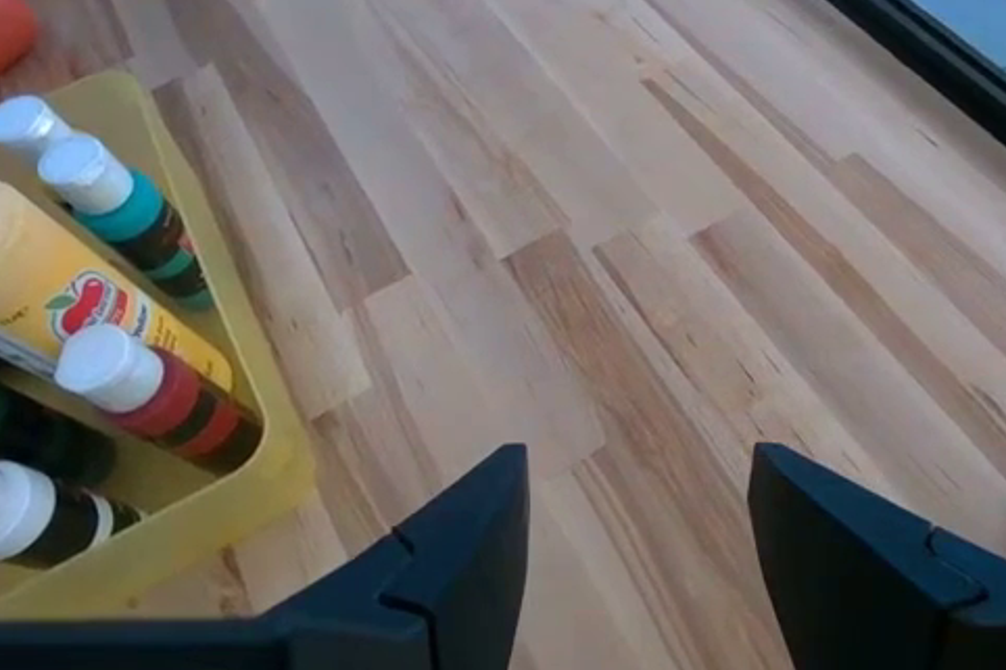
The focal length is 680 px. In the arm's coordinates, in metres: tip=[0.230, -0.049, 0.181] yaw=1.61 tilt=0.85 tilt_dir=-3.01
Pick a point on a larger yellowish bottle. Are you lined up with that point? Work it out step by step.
Larger yellowish bottle: pixel (9, 278)
Where the gripper would land if it went straight down: (664, 612)
Error right in the image ≈ -0.208 m
Error up in the image ≈ 0.089 m
Image right, in the arm's axes = (cos(yaw), sin(yaw)) = (cos(1.61), sin(1.61)) = (-0.039, 0.999)
Image up, in the arm's axes = (-sin(yaw), cos(yaw)) = (-0.999, -0.039)
Move = error right × image right + error up × image up = -0.208 × (-0.039, 0.999) + 0.089 × (-0.999, -0.039) = (-0.081, -0.211) m
New position = tip + move = (0.230, -0.049) + (-0.081, -0.211) = (0.149, -0.260) m
Distance to move = √((-0.081)² + (-0.211)²) = 0.226 m
Lined up (within 0.02 m)? 0.226 ≥ 0.02, so no
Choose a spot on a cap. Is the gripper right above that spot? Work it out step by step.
Cap: pixel (109, 368)
Where the gripper would land if it went straight down: (664, 612)
Error right in the image ≈ -0.188 m
Error up in the image ≈ 0.069 m
Image right, in the arm's axes = (cos(yaw), sin(yaw)) = (cos(1.61), sin(1.61)) = (-0.039, 0.999)
Image up, in the arm's axes = (-sin(yaw), cos(yaw)) = (-0.999, -0.039)
Move = error right × image right + error up × image up = -0.188 × (-0.039, 0.999) + 0.069 × (-0.999, -0.039) = (-0.062, -0.191) m
New position = tip + move = (0.230, -0.049) + (-0.062, -0.191) = (0.168, -0.240) m
Distance to move = √((-0.062)² + (-0.191)²) = 0.201 m
Lined up (within 0.02 m)? 0.201 ≥ 0.02, so no
